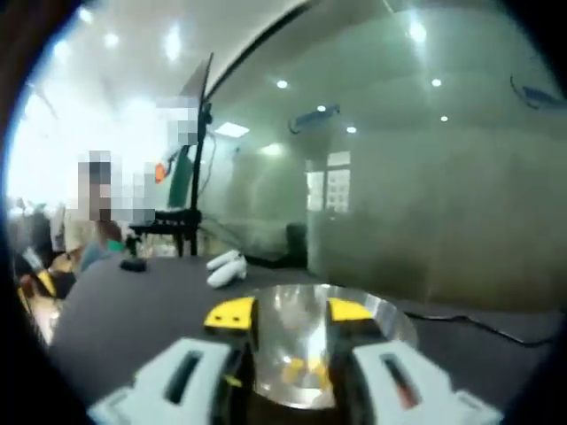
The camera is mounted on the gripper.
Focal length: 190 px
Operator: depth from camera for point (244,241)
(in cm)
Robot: approx. 94.8 cm
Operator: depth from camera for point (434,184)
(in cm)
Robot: approx. 32.9 cm
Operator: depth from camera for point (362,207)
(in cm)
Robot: approx. 48.0 cm
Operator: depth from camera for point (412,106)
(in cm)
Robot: approx. 34.5 cm
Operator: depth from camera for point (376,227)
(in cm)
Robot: approx. 45.1 cm
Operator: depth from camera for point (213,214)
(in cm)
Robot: approx. 128.6 cm
